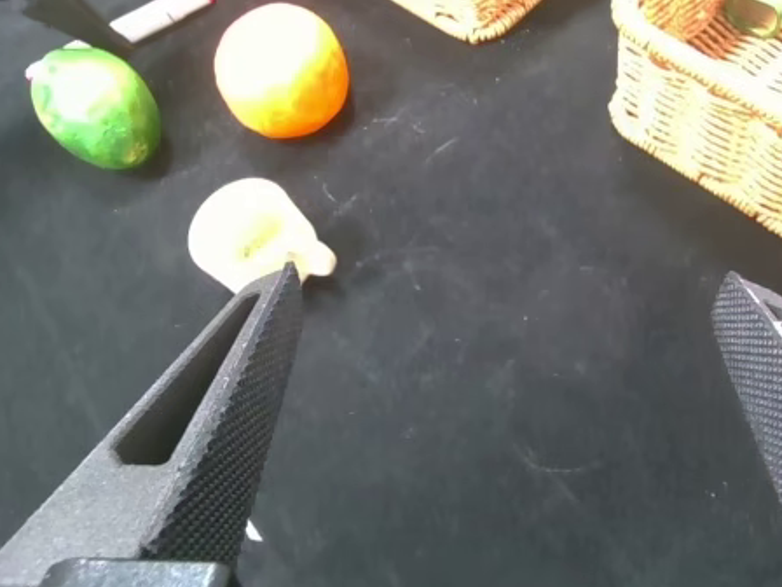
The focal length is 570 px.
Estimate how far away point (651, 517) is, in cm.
22.9
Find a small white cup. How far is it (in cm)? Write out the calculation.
Location: (250, 233)
Endpoints: (216, 278), (298, 211)
Size in pixels = sqrt((298 - 216)^2 + (278 - 211)^2) = 106 px
Real size: about 5.2 cm
Depth = focal length * real size / size in pixels = 570 * 5.2 / 106 = 28.0 cm
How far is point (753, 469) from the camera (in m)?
0.227
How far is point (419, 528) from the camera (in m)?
0.246
